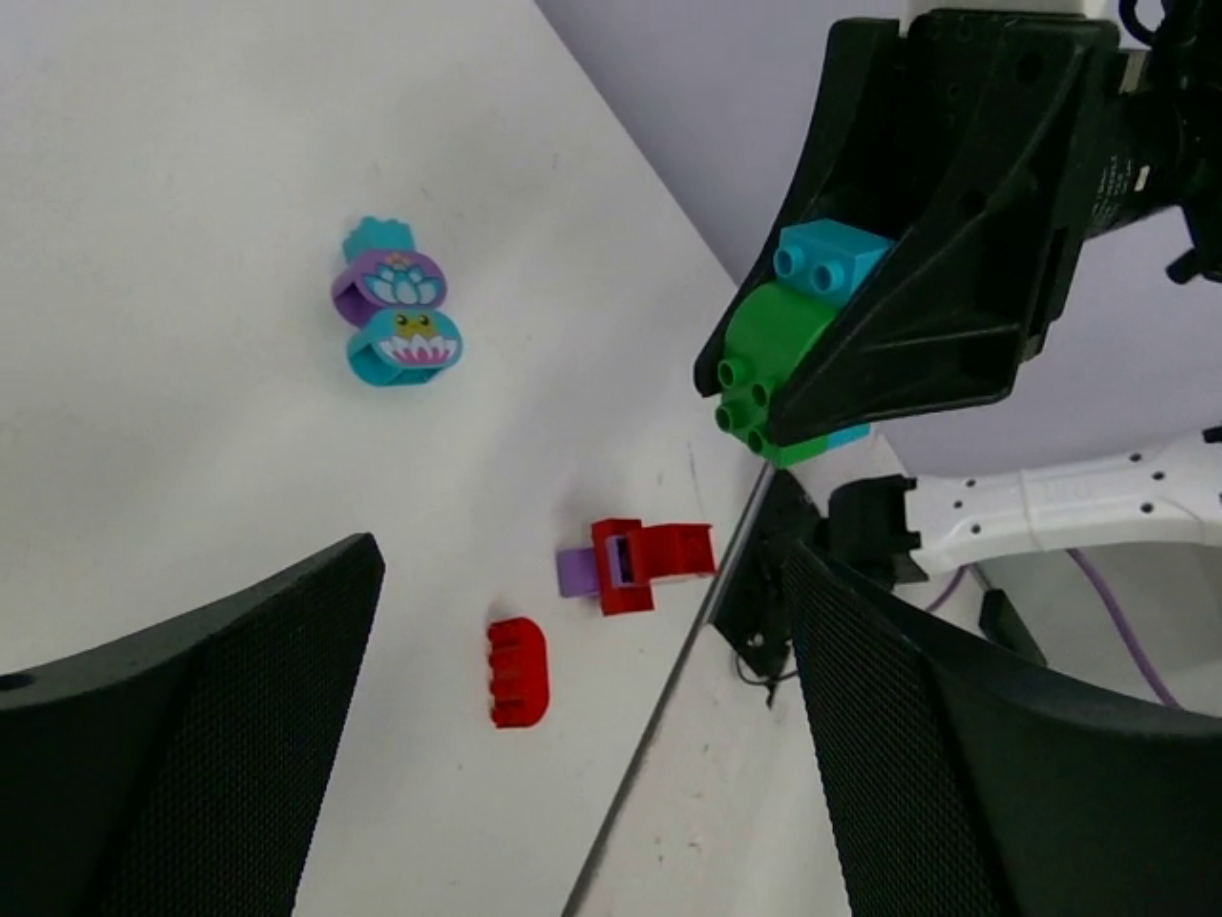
Moving the red lego at (520, 686) only sideways to close the gap with the green lego at (778, 323), does it go right or left?
[a] right
[b] left
a
Would moving the green lego at (778, 323) a bit to the right, as the camera sees it, bring it sideways closer to the red lego at (520, 686)?
[a] no
[b] yes
a
